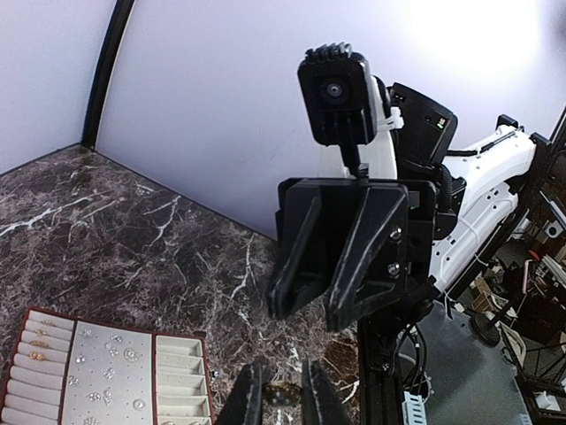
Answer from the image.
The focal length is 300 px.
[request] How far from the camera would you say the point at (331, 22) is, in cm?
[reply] 49.4 cm
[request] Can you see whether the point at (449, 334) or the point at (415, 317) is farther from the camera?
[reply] The point at (449, 334)
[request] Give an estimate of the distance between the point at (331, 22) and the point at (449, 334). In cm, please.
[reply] 71.5 cm
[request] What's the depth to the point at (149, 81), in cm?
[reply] 60.2 cm
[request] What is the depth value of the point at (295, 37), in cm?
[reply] 51.8 cm
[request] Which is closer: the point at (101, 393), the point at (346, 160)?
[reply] The point at (346, 160)
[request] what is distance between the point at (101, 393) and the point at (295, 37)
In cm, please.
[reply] 62.5 cm
